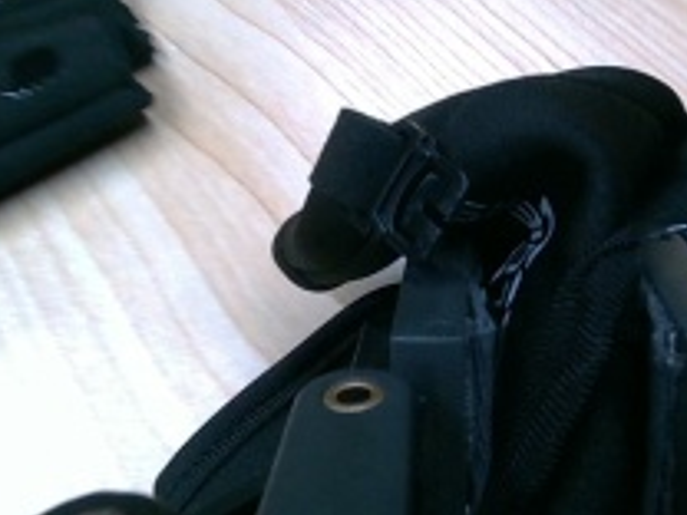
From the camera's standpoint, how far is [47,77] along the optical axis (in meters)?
0.15

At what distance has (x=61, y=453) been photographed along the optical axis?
0.425ft

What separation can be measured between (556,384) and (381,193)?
3.0 cm

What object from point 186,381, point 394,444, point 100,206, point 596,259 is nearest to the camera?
point 394,444

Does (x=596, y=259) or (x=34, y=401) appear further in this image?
(x=34, y=401)

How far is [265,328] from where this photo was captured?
0.442 feet

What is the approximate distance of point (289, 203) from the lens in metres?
0.15

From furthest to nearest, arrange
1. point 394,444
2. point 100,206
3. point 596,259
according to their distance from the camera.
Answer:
1. point 100,206
2. point 596,259
3. point 394,444

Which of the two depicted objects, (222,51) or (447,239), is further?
(222,51)

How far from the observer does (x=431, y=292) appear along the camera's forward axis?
8.2 cm

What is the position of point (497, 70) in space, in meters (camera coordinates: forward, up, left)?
(0.157, 0.042, -0.035)

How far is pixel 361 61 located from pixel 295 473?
12.0 centimetres

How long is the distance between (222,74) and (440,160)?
9.7 cm

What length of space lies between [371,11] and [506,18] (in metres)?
0.03

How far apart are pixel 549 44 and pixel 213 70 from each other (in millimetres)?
77

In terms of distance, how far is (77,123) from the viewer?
0.15 m

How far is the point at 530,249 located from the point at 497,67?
8.2 cm

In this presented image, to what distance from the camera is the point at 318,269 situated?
0.10 m

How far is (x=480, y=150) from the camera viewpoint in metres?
0.09

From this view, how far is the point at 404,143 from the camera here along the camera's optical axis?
0.08 metres

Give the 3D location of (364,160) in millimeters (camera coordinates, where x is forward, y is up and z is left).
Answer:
(83, 11, -3)

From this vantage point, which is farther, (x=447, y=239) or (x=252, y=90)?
(x=252, y=90)

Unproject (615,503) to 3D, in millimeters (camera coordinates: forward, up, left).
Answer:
(77, -28, -30)
